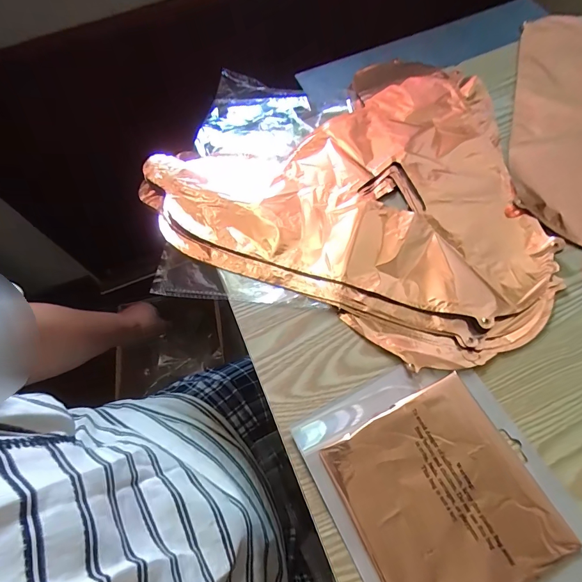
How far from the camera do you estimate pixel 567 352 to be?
1.049ft

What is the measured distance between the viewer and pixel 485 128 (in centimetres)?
44.4

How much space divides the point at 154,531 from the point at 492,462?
258mm

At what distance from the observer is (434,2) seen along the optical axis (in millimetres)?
863

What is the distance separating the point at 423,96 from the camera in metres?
0.472

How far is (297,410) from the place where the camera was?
308 millimetres

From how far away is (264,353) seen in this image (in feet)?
1.085

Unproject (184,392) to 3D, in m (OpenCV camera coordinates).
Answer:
(-0.148, 0.141, 0.501)

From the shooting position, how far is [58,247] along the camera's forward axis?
1.083 metres

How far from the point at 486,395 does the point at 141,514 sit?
0.287 metres

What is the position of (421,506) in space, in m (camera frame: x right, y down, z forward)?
(0.097, 0.160, 0.268)

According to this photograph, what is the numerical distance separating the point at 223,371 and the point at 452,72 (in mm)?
534

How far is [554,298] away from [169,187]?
413 millimetres

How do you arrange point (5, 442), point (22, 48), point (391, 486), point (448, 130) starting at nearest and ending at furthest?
point (5, 442), point (391, 486), point (448, 130), point (22, 48)

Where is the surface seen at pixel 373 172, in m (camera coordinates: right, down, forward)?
(0.095, -0.136, 0.411)

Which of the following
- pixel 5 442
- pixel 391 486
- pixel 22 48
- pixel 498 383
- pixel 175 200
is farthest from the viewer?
pixel 22 48

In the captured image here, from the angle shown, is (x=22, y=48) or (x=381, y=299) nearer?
(x=381, y=299)

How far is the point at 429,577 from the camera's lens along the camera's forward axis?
25.1 centimetres

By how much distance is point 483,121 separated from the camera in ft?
1.478

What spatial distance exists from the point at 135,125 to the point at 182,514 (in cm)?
65.6

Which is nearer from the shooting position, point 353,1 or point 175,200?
point 175,200

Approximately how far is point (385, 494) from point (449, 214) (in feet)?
0.914
